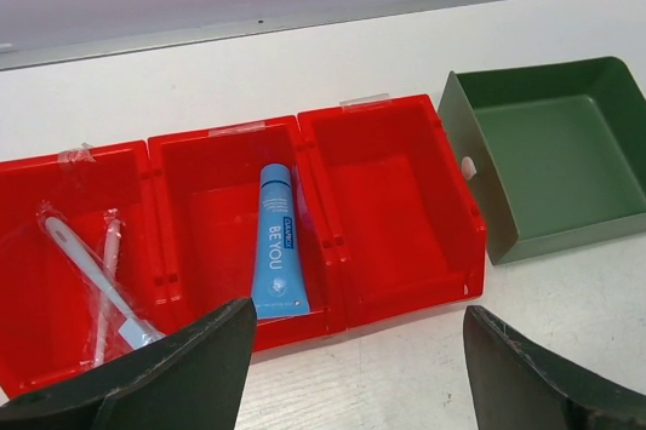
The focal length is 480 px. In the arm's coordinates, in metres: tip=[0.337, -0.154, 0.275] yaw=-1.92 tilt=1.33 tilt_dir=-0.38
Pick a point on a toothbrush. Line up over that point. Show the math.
Toothbrush: pixel (137, 332)
Where the gripper would land: (328, 416)
Error right in the image ≈ -0.134 m
Error up in the image ≈ 0.041 m
Image right, in the arm's axes = (cos(yaw), sin(yaw)) = (cos(-1.92), sin(-1.92)) = (-0.342, -0.940)
Image up, in the arm's axes = (-sin(yaw), cos(yaw)) = (0.940, -0.342)
Move = error right · image right + error up · image up = -0.134 · (-0.342, -0.940) + 0.041 · (0.940, -0.342) = (0.084, 0.112) m
New position = tip + move = (0.337, -0.154) + (0.084, 0.112) = (0.421, -0.042) m
Distance to move = √(0.084² + 0.112²) = 0.140 m
Lined up before the move (within 0.02 m)? 0.140 ≥ 0.02, so no
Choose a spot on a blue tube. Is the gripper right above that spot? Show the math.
Blue tube: pixel (276, 284)
Where the gripper would land: (328, 416)
Error right in the image ≈ -0.047 m
Error up in the image ≈ 0.091 m
Image right, in the arm's axes = (cos(yaw), sin(yaw)) = (cos(-1.92), sin(-1.92)) = (-0.342, -0.940)
Image up, in the arm's axes = (-sin(yaw), cos(yaw)) = (0.940, -0.342)
Move = error right · image right + error up · image up = -0.047 · (-0.342, -0.940) + 0.091 · (0.940, -0.342) = (0.102, 0.013) m
New position = tip + move = (0.337, -0.154) + (0.102, 0.013) = (0.439, -0.141) m
Distance to move = √(0.102² + 0.013²) = 0.103 m
Lined up (within 0.02 m)? 0.103 ≥ 0.02, so no
